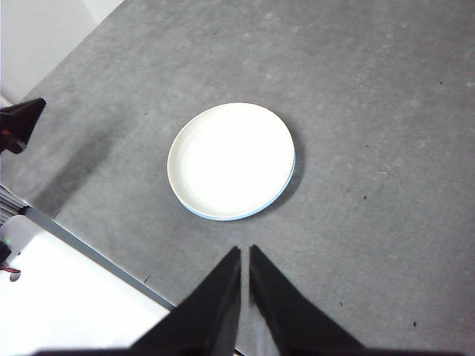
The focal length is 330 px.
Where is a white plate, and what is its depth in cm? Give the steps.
Pixel: (231, 159)
Endpoints: (173, 191), (289, 132)
Apparent size = √((289 − 173)² + (191 − 132)²) = 130 px
Physical size ≈ 20.2 cm
Depth = focal length × physical size / apparent size = 330 × 20.2 / 130 = 51.3 cm
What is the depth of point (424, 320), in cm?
38.0
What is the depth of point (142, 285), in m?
0.481
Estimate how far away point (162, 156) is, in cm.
59.1
